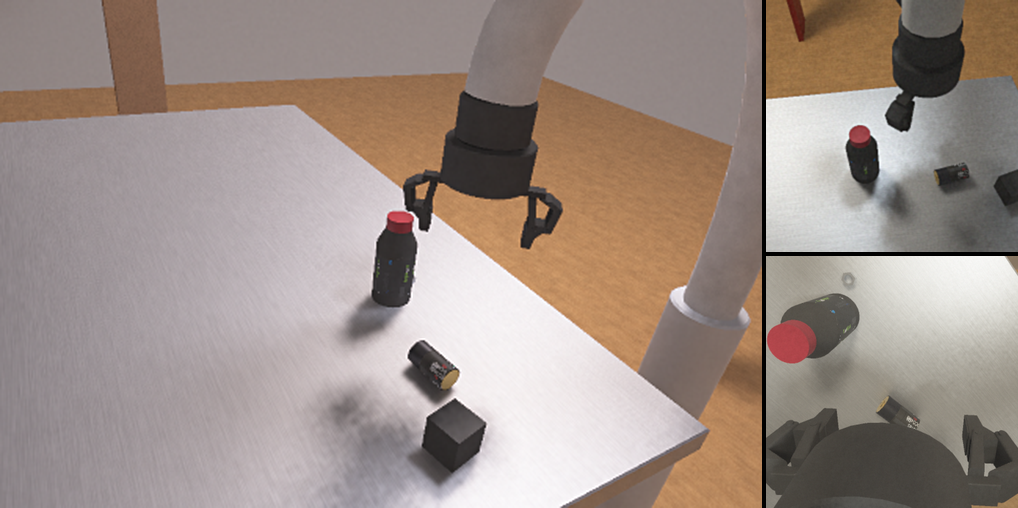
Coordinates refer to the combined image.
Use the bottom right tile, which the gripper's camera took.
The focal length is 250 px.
Q1. How far are the tips of the gripper jaws from the nut? Tell me briefly.
A1. Distance from the fingertips to the nut: 16.7 cm.

Q2. Check the distance from my fingertips to the bottle. Use a full sentence.
A2. The gap from the gripper tips to the bottle is around 9.8 cm.

Q3. Could you work out how far sideways the hand has to go to line up with the battery? Use a full sentence.
A3. The lateral offset of the battery from the gripper fingertips is 1.9 cm left.

Q4. How far away along the pointing direction is the battery from the gripper fingertips? Use a full sentence.
A4. Counting only the direction the gripper points, the battery is ahead of the jaw tips by 10.3 cm.

